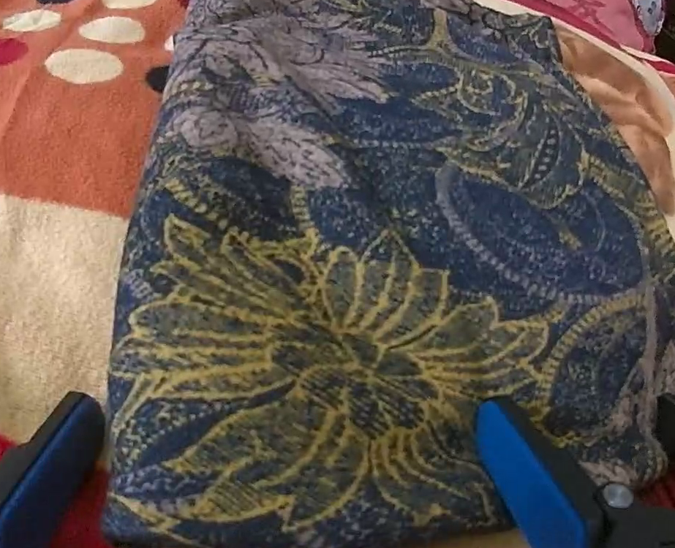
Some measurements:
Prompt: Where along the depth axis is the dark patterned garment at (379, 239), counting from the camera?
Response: It's about 12.1 centimeters away.

